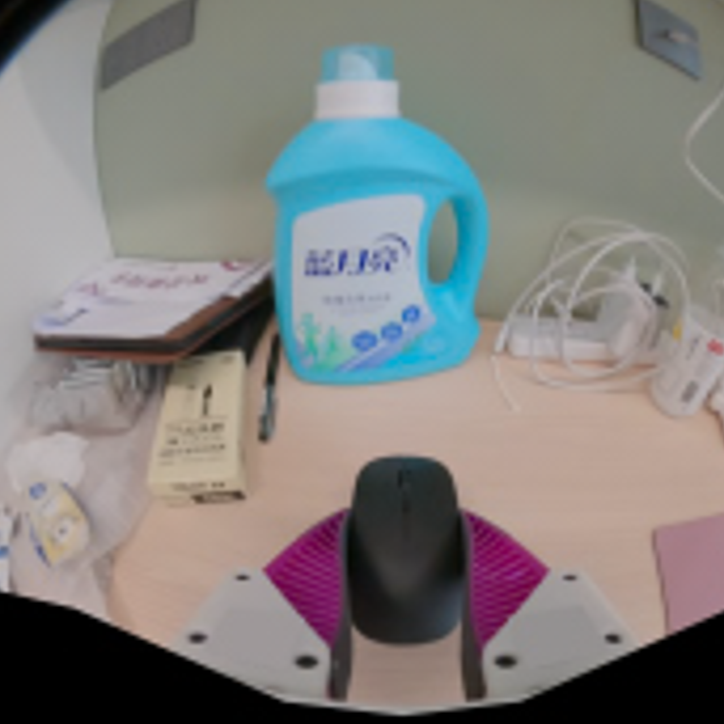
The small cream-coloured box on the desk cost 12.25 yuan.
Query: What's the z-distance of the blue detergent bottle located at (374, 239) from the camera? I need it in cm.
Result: 25.1 cm
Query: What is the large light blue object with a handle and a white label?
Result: It is a bottle of laundry detergent.
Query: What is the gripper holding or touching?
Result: A black computer mouse
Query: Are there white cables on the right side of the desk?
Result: Yes, there are tangled white cables on the right side of the desk.
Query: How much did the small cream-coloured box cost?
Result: 12.25 yuan
